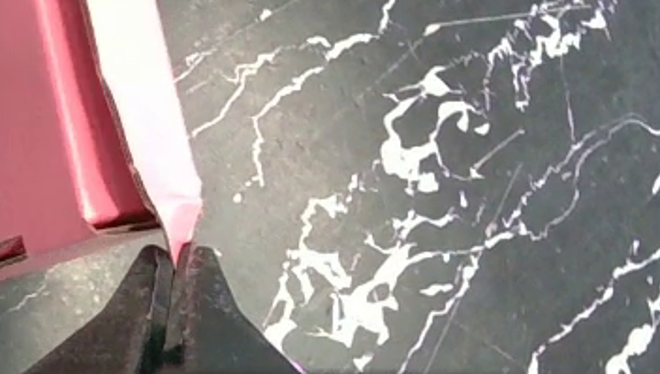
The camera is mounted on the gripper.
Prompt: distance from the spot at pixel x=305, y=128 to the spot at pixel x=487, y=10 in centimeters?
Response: 8.7 cm.

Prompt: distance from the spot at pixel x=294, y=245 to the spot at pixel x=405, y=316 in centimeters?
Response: 4.7 cm.

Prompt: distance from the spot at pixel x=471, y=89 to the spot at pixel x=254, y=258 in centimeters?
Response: 10.1 cm.

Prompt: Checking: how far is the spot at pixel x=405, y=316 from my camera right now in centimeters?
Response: 27.5 cm.

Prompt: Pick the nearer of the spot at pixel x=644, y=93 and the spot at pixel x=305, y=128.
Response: The spot at pixel x=305, y=128.

